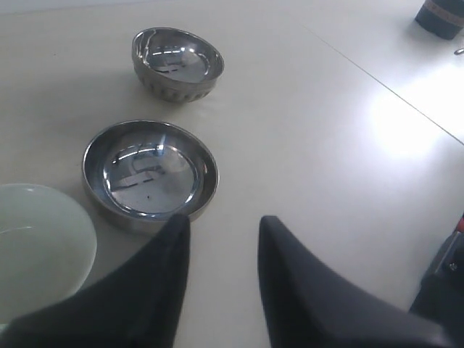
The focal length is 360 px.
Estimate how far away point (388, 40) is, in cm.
101.8
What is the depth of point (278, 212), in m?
0.469
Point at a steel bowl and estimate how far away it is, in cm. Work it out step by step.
Location: (177, 65)
Edge pixels: (133, 44), (214, 84)
Apparent size = √((214 - 133)² + (84 - 44)²) = 90 px
Physical size ≈ 12.8 cm
Distance = focal length × physical size / apparent size = 360 × 12.8 / 90 = 51.2 cm
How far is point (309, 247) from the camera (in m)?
0.446
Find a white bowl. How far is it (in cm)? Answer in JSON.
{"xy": [47, 232], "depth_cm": 35.4}
